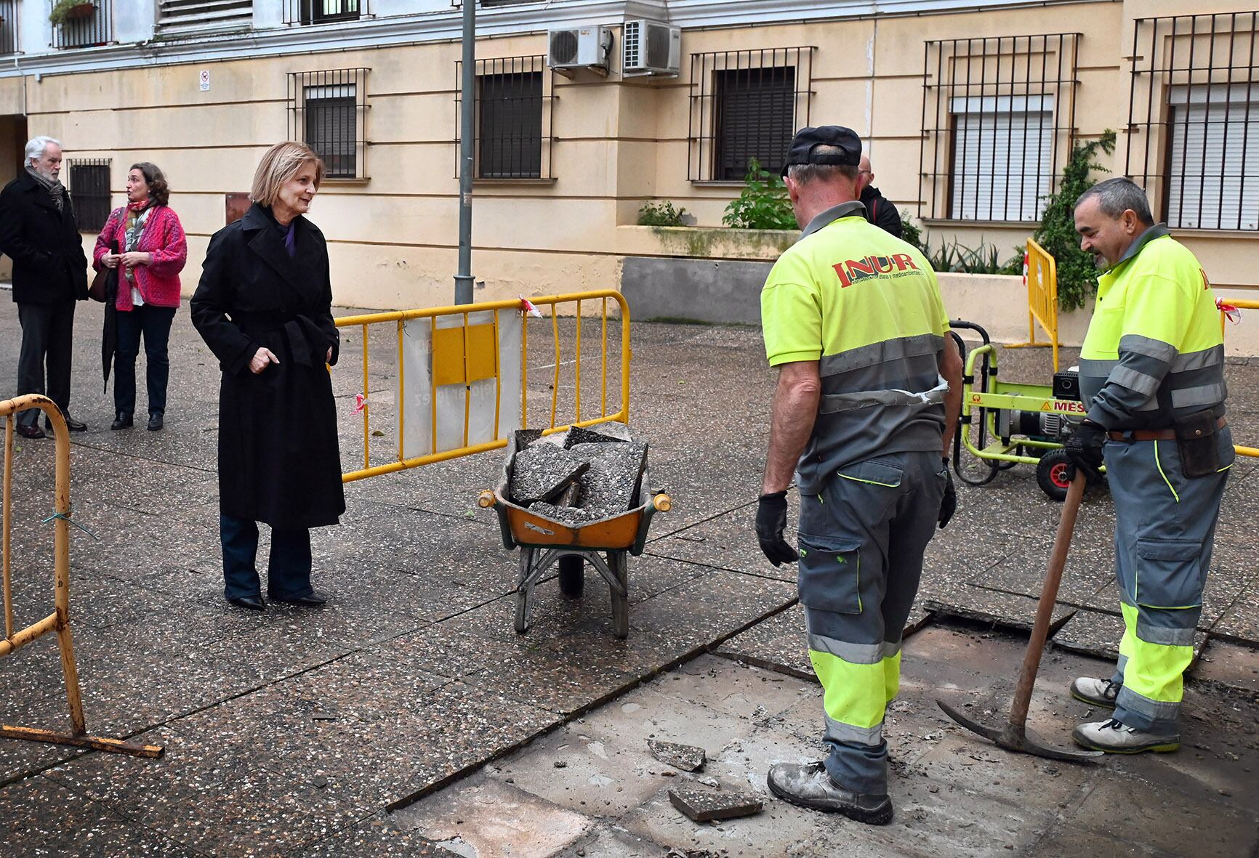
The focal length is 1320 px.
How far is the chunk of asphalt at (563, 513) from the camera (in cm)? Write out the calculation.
Edge pixels: (529, 506), (607, 517)
Real span ≈ 31.0 cm
Span in the image = √((607 − 529)² + (517 − 506)²) = 79 px
Depth = focal length × real span ÷ span in the image = 1320 × 31.0 ÷ 79 = 518.0 cm
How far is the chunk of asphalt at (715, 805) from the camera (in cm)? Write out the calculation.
Edge pixels: (668, 795), (761, 809)
Real span ≈ 27.6 cm
Span in the image = √((761 − 668)² + (809 − 795)²) = 94 px
Depth = focal length × real span ÷ span in the image = 1320 × 27.6 ÷ 94 = 387.6 cm
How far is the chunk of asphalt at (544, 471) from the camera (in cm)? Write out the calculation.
Edge pixels: (512, 467), (589, 467)
Real span ≈ 32.1 cm
Span in the image = 589 − 512 = 77 px
Depth = focal length × real span ÷ span in the image = 1320 × 32.1 ÷ 77 = 550.3 cm
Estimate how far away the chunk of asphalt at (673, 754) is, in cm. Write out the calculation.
Edge pixels: (649, 750), (706, 761)
Real span ≈ 18.5 cm
Span in the image = √((706 − 649)² + (761 − 750)²) = 58 px
Depth = focal length × real span ÷ span in the image = 1320 × 18.5 ÷ 58 = 421.0 cm
